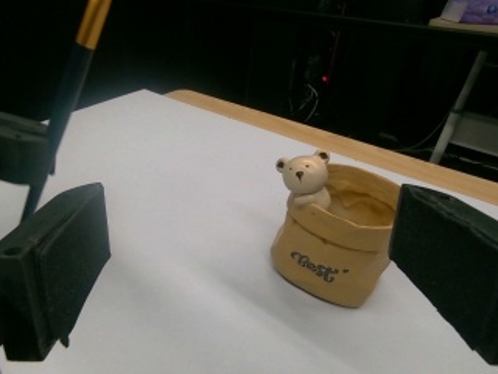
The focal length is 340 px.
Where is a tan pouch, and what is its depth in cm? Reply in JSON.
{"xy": [330, 256], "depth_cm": 21.6}
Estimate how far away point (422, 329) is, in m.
0.23
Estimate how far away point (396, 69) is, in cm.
144.4
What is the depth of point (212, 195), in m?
0.35
